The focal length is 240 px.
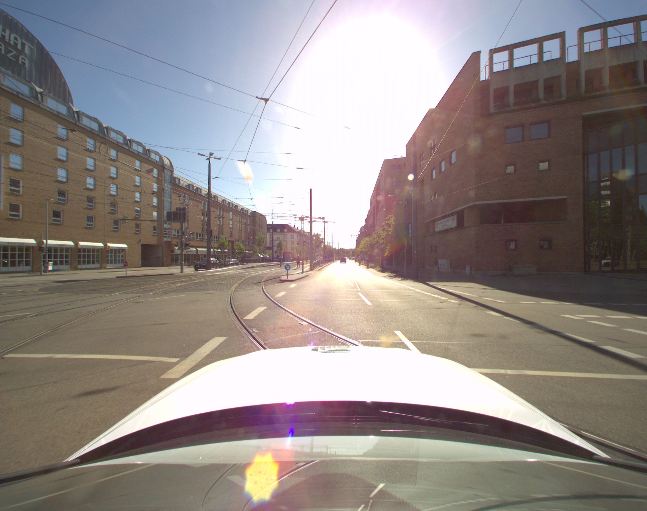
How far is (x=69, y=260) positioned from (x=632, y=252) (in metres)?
59.2

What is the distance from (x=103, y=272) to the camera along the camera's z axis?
3675 centimetres

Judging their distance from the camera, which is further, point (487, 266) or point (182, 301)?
point (487, 266)

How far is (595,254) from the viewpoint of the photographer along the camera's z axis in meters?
19.5

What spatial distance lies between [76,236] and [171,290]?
33241 millimetres

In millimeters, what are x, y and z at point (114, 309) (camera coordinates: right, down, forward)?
(-6925, 1785, 7855)

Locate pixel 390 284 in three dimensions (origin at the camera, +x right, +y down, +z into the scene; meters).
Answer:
(4.12, 1.96, 15.90)

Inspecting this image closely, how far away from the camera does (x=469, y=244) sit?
75.0 ft

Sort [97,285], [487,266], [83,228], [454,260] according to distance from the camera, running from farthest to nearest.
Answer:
[83,228] → [454,260] → [487,266] → [97,285]

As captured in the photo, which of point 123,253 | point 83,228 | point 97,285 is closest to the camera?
point 97,285

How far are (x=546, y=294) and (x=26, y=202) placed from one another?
48737mm

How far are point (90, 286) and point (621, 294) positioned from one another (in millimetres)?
28507

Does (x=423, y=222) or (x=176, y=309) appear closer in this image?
(x=176, y=309)

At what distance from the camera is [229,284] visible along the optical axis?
15.5 m

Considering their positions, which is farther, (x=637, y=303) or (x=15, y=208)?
(x=15, y=208)

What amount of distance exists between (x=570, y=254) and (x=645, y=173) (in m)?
7.09

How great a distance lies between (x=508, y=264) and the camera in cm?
2115

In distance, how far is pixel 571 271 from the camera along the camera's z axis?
19706mm

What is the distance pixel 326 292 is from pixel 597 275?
22.0 metres

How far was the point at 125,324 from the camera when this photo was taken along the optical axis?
5.87 metres

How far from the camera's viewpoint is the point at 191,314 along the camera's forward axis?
6870 millimetres

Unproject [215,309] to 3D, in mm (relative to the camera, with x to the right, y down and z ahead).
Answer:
(-3557, 1728, 7652)

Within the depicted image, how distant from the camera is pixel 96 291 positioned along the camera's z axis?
12565mm
